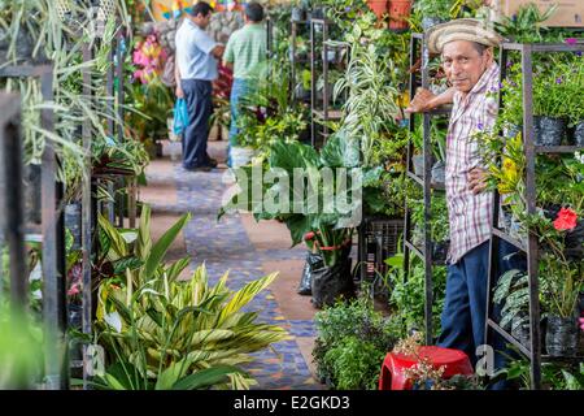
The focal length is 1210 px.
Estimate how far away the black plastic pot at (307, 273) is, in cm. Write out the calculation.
Edges: (317, 253), (305, 295)
Physical size ~ 26.7 cm
Size in pixels = sqrt((317 - 305)**2 + (295 - 253)**2) = 44 px
Distance = focal length * physical size / size in pixels = 1210 * 26.7 / 44 = 734.2 cm
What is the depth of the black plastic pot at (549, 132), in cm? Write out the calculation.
Edges: (534, 129), (565, 129)
Physical size ~ 10.9 cm
Size in pixels = 565 - 534 = 31 px
Distance = focal length * physical size / size in pixels = 1210 * 10.9 / 31 = 425.5 cm
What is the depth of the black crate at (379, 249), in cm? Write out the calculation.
Edges: (368, 218), (368, 280)
Physical size ~ 36.6 cm
Size in pixels = 280 - 218 = 62 px
Distance = focal length * physical size / size in pixels = 1210 * 36.6 / 62 = 714.3 cm
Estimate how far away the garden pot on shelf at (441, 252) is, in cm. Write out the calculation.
Edges: (440, 240), (440, 264)
Physical size ~ 11.4 cm
Size in pixels = 264 - 240 = 24 px
Distance = focal length * physical size / size in pixels = 1210 * 11.4 / 24 = 574.8 cm
